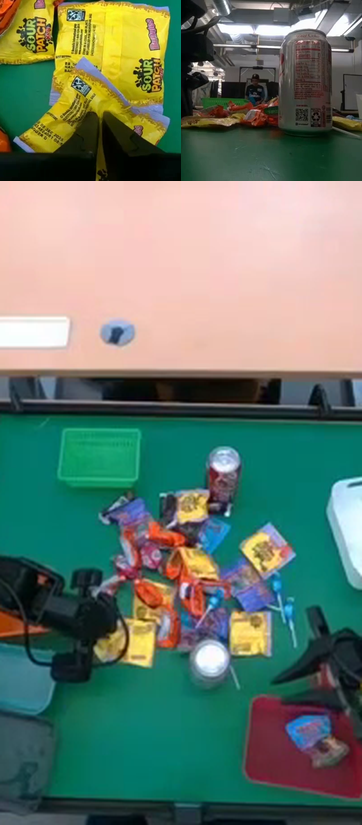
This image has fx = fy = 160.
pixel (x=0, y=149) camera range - 9.1 cm
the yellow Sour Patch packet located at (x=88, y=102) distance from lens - 10.4 cm
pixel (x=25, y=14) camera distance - 10.0 cm
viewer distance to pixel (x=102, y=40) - 10.8 cm
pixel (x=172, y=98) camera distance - 11.7 cm
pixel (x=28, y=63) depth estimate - 11.1 cm
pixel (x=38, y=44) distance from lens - 10.6 cm
